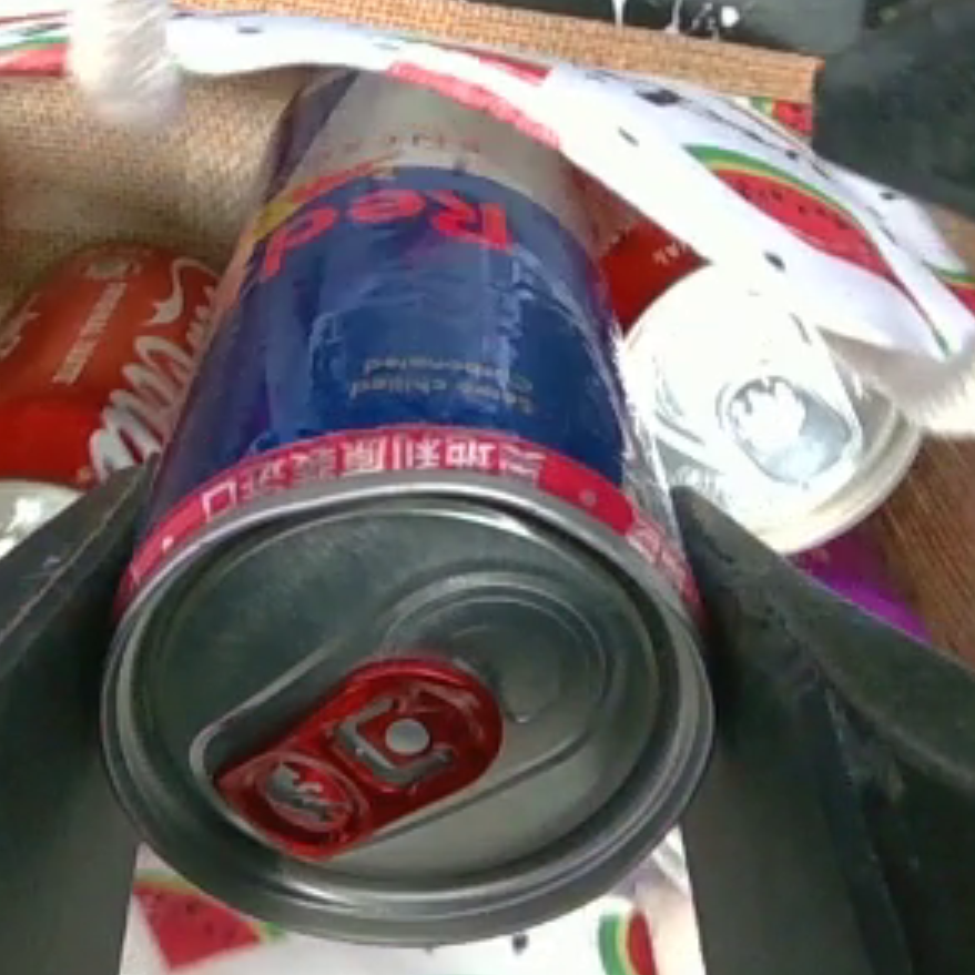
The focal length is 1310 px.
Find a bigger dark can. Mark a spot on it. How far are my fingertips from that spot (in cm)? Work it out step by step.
Where the fingertips would meet: at (413, 511), depth ≈ 14.9 cm
Bigger dark can: at (410, 700), depth ≈ 10.6 cm
Ahead = object depth - fingertip depth = 10.6 - 14.9 = -4.3 cm
Right of the fingertips ≈ 0.0 cm
Down from the fingertips ≈ 1.0 cm
Straight-line distance = √(ahead² + right² + down²) = √((-4.3)² + 0.0² + 1.0²) = 4.4 cm
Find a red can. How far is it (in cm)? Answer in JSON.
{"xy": [71, 394], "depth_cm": 22.2}
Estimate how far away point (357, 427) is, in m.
0.105
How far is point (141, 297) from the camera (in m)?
0.266
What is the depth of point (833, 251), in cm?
18.6
